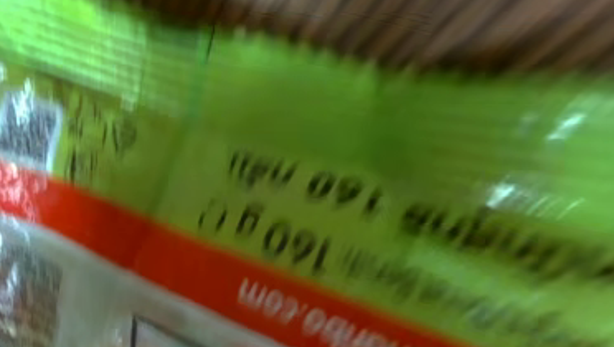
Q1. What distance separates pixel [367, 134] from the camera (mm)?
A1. Somewhere near 77 millimetres.

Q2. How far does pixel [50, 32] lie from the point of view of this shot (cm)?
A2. Roughly 8.4 centimetres from the viewpoint.

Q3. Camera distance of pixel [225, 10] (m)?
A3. Pixel [225, 10] sits about 0.079 metres away.

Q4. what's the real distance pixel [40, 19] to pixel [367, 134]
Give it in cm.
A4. Around 5.6 centimetres, point to point.

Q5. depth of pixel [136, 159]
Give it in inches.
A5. I'd say 3.3 inches.

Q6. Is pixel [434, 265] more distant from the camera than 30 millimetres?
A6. yes

